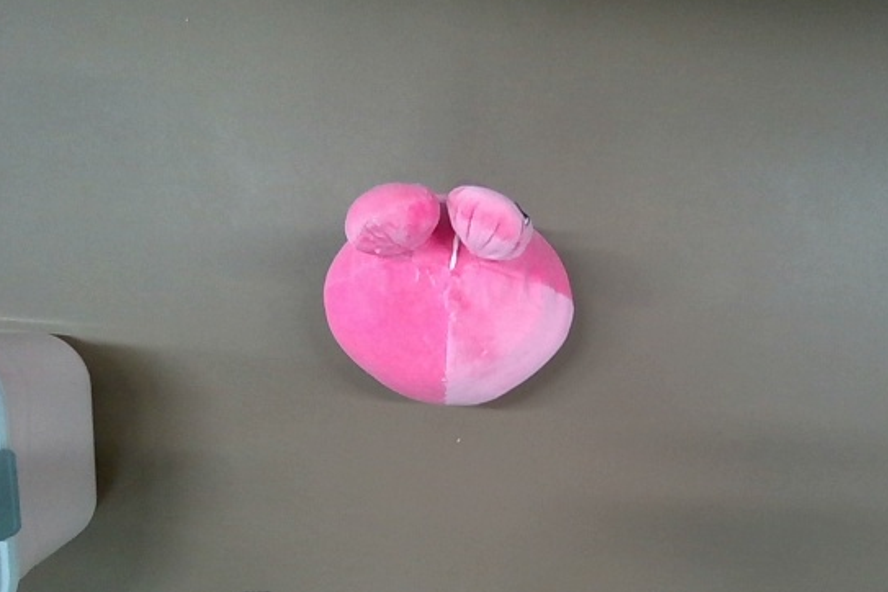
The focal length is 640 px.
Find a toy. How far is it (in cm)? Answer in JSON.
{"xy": [447, 291], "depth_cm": 41.1}
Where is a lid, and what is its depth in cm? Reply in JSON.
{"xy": [0, 502], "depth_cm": 44.0}
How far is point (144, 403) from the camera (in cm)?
57.2
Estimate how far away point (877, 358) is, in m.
0.556
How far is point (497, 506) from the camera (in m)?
0.583
